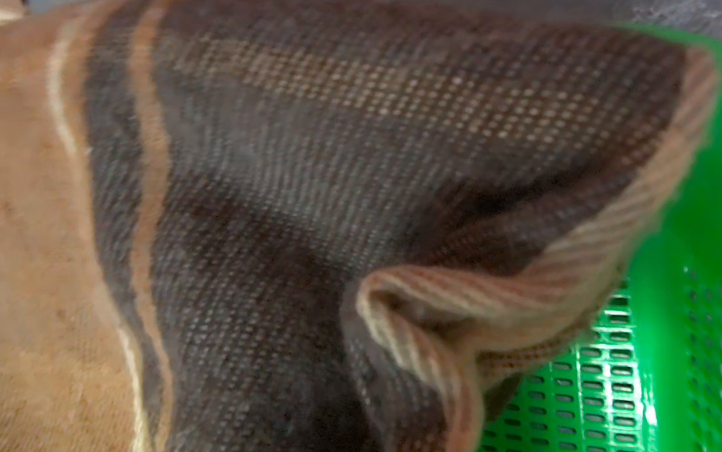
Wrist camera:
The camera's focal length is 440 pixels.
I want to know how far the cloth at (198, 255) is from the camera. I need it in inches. 4
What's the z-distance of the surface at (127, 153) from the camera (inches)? 4
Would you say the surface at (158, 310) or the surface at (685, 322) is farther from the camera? surface at (685, 322)
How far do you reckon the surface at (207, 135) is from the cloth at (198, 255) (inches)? 1
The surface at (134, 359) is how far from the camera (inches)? 5
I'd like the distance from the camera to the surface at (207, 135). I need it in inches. 4
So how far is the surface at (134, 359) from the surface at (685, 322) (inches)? 7
